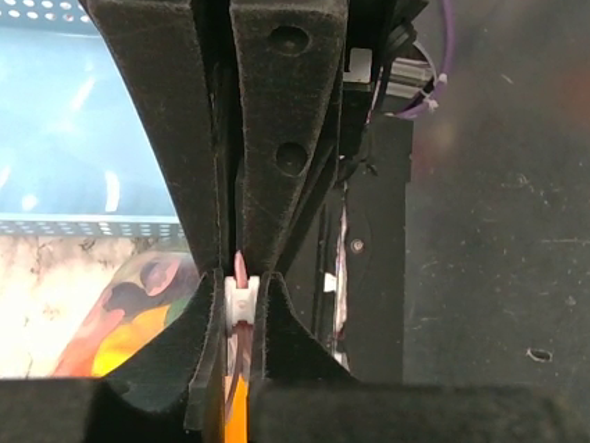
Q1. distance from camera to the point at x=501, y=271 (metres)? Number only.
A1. 0.525

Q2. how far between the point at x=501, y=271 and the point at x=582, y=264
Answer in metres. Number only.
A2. 0.091

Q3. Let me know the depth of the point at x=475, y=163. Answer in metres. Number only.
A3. 0.551

